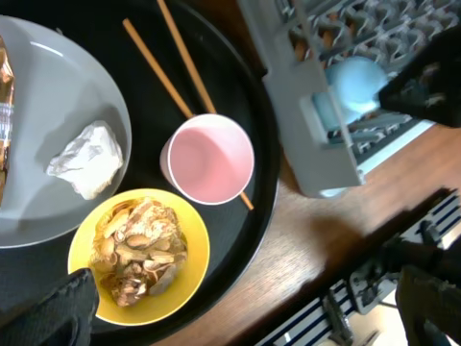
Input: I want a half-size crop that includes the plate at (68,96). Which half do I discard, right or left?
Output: Right.
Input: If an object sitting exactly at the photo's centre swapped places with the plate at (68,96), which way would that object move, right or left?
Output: Left.
